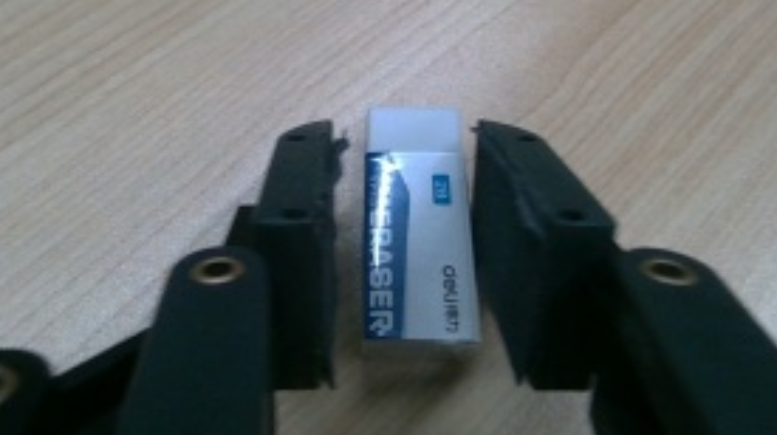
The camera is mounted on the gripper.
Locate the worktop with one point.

(29, 12)

